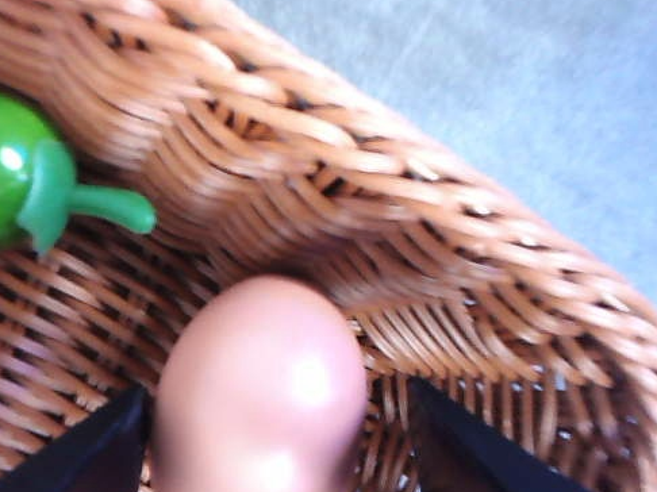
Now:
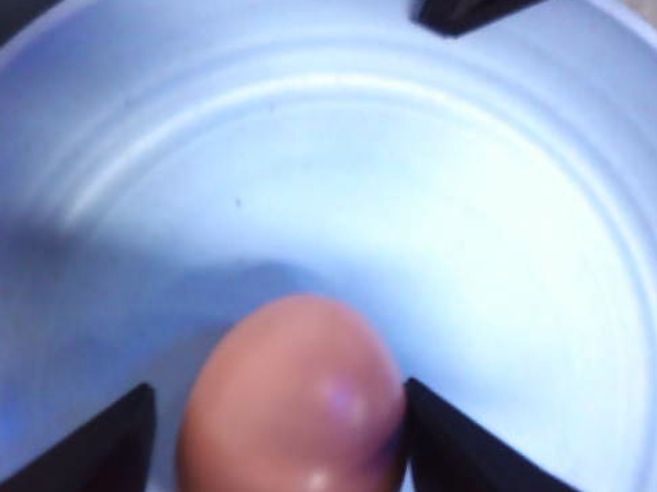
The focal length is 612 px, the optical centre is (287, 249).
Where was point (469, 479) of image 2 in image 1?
on the gripper
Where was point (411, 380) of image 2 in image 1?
on the gripper
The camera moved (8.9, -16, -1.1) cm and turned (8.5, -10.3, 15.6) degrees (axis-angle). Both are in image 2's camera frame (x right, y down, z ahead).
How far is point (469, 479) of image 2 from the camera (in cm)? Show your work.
Match in image 1: it moves with the camera, so can't triangulate
Depth by eye ≈ 9.0 cm
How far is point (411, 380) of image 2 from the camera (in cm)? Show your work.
Match in image 1: it moves with the camera, so can't triangulate
Depth by eye ≈ 12.6 cm
